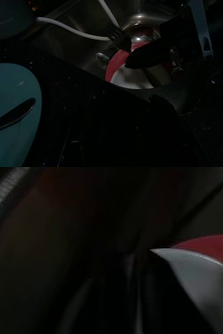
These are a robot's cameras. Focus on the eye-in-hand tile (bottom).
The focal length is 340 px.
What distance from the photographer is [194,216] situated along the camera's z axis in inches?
14.42

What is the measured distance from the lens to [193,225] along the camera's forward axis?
364mm

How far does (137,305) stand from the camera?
0.083m

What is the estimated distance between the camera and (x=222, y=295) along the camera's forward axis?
239 mm

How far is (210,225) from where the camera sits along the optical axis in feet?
1.198

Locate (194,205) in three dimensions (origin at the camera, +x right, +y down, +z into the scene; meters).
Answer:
(0.091, -0.050, 0.369)

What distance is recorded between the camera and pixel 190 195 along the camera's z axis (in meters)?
0.369

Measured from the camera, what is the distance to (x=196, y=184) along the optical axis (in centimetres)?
37.4

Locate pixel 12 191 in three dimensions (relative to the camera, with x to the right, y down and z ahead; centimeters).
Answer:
(-3.7, -2.2, 12.4)

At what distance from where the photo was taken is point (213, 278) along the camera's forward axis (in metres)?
0.238

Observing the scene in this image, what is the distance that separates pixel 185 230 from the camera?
36.0 centimetres

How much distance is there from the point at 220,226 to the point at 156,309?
1.003 feet

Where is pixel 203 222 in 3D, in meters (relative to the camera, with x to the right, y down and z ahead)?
(0.099, -0.032, 0.366)
